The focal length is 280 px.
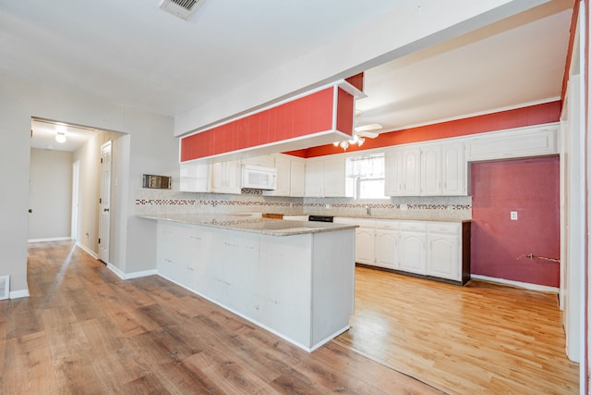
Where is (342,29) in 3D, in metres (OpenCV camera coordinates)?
(0.36, -1.29, 2.13)

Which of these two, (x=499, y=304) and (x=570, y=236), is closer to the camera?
(x=570, y=236)

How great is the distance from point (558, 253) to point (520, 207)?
71 cm

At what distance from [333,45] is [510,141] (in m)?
3.11

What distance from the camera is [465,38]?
7.57ft

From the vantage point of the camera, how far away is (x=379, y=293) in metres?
3.53

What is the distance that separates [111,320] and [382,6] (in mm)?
3459

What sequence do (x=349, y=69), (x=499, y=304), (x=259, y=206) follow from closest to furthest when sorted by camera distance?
(x=349, y=69)
(x=499, y=304)
(x=259, y=206)

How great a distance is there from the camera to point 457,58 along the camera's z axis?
264 centimetres

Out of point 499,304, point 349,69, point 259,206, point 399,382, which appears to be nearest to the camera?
point 399,382

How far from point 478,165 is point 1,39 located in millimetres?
5791

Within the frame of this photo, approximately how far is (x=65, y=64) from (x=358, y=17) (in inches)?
114

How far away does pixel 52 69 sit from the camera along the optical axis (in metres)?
2.93

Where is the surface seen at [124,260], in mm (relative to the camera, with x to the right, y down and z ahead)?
(-2462, 902, 4000)

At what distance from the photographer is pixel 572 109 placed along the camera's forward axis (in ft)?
6.53

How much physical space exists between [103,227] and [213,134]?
9.38 ft

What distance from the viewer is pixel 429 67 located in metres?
2.81

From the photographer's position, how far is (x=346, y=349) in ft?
7.22

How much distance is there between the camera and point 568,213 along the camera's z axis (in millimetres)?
2221

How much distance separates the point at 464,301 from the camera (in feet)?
10.9

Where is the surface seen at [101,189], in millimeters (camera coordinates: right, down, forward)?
(-3620, -155, 5184)

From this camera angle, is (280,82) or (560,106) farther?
(560,106)

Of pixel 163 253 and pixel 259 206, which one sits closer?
pixel 163 253
